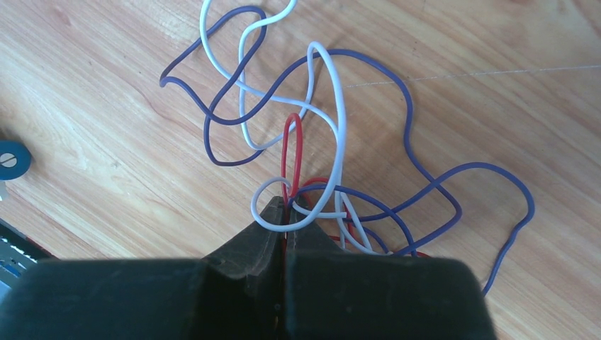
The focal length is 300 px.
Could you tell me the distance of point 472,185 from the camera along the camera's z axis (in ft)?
0.38

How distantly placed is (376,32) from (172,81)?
3.51 inches

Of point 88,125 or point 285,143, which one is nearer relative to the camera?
point 285,143

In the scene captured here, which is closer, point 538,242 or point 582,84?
point 582,84

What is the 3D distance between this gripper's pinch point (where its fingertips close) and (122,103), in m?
0.10

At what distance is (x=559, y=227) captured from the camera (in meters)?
0.11

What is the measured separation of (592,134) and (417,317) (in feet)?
0.35

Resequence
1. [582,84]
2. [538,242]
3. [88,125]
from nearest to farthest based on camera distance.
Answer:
1. [582,84]
2. [538,242]
3. [88,125]

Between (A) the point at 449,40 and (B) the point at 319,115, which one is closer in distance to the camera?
(A) the point at 449,40

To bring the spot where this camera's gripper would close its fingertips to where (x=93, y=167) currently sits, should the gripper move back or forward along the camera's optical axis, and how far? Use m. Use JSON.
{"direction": "forward", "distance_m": 0.048}

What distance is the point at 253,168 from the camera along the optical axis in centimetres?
15.0

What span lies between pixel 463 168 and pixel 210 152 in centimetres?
11.0

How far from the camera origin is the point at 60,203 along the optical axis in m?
0.24

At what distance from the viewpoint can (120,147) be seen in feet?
0.58

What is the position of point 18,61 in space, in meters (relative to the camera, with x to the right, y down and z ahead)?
(-0.157, -0.060, 0.169)

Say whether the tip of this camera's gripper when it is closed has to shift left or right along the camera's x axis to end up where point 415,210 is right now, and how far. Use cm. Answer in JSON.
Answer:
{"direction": "right", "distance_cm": 5.7}

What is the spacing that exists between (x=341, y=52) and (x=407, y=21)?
0.075ft

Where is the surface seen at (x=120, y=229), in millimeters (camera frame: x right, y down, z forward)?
(-133, 46, 227)

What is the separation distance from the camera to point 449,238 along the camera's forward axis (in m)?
0.13

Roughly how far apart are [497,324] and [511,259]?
0.146 feet

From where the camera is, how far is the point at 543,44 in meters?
0.09

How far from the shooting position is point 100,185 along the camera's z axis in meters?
0.21

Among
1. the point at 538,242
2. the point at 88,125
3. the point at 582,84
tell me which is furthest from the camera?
the point at 88,125

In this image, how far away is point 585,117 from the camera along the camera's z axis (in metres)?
0.09

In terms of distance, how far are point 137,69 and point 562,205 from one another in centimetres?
18.4

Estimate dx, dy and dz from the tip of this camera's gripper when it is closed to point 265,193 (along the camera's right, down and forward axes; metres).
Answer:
(-0.010, -0.005, 0.007)

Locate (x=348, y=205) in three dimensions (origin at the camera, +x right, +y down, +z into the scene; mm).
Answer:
(22, 16, 131)
